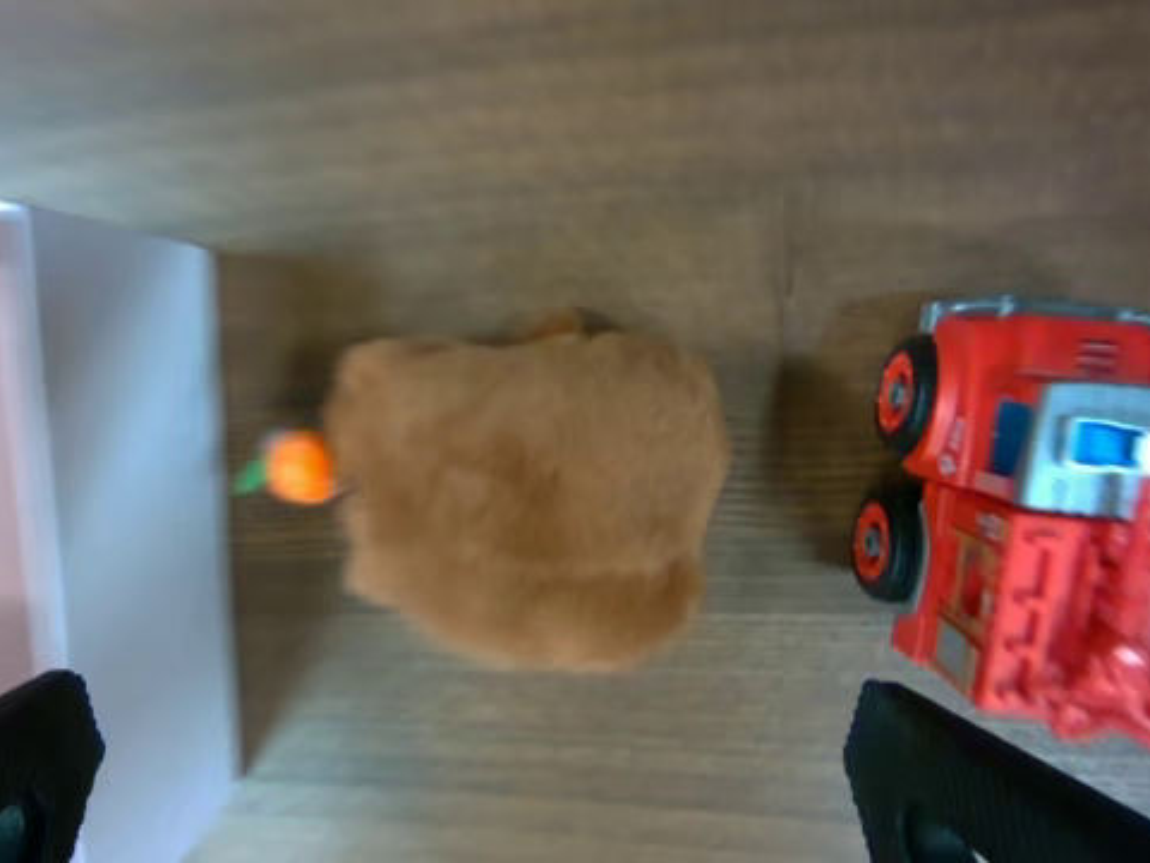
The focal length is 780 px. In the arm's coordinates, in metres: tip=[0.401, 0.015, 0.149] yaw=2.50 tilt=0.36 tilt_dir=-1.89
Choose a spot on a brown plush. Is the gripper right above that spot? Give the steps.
Brown plush: at (533, 454)
Where the gripper would land: (530, 493)
Error right in the picture ≈ 0.004 m
Error up in the picture ≈ 0.020 m
Picture right, in the arm's axes = (cos(yaw), sin(yaw)) = (cos(2.50), sin(2.50)) = (-0.801, 0.598)
Picture up, in the arm's axes = (-sin(yaw), cos(yaw)) = (-0.598, -0.801)
Move = error right * picture right + error up * picture up = 0.004 * (-0.801, 0.598) + 0.020 * (-0.598, -0.801) = (-0.015, -0.014) m
New position = tip + move = (0.401, 0.015) + (-0.015, -0.014) = (0.386, 0.001) m
Length of the move = sqrt((-0.015)^2 + (-0.014)^2) = 0.021 m
Lined up (within 0.02 m)? 0.021 >= 0.02, so no
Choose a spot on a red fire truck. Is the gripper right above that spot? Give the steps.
Red fire truck: at (1048, 552)
Where the gripper would land: (530, 493)
Error right in the picture ≈ 0.115 m
Error up in the picture ≈ 0.003 m
Picture right, in the arm's axes = (cos(yaw), sin(yaw)) = (cos(2.50), sin(2.50)) = (-0.801, 0.598)
Picture up, in the arm's axes = (-sin(yaw), cos(yaw)) = (-0.598, -0.801)
Move = error right * picture right + error up * picture up = 0.115 * (-0.801, 0.598) + 0.003 * (-0.598, -0.801) = (-0.094, 0.066) m
New position = tip + move = (0.401, 0.015) + (-0.094, 0.066) = (0.307, 0.081) m
Length of the move = sqrt((-0.094)^2 + 0.066^2) = 0.115 m
Lined up (within 0.02 m)? 0.115 >= 0.02, so no
